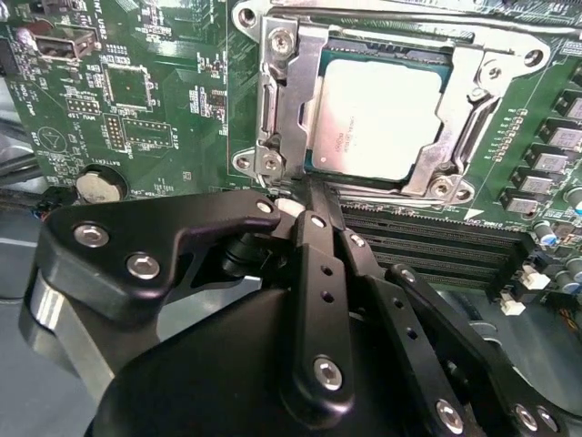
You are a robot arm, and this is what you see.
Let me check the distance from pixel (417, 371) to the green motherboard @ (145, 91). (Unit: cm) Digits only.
13.3
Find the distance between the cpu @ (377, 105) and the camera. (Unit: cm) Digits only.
12.5
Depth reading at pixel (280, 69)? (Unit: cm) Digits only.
12.4
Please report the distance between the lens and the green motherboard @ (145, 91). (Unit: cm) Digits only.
13.9
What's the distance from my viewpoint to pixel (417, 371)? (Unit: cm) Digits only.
7.3
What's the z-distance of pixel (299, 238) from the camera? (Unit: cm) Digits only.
10.7
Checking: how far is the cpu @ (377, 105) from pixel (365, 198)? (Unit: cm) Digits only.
4.5
